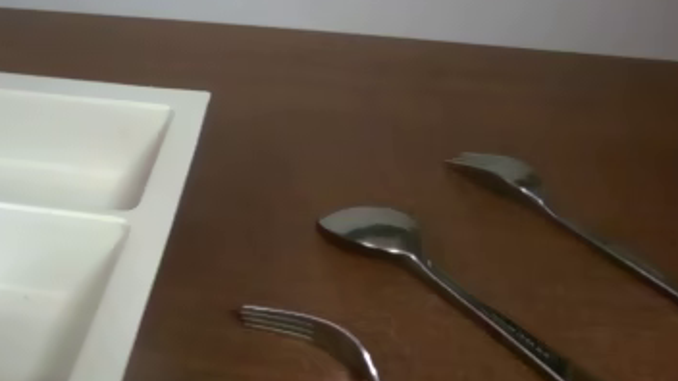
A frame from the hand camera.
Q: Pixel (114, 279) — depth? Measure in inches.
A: 9.8 inches
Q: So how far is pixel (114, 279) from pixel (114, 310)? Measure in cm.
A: 1.7 centimeters
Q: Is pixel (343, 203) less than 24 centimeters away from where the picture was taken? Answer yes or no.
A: no
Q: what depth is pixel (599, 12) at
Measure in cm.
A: 61.3 centimeters
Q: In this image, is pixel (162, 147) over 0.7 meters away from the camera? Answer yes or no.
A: no
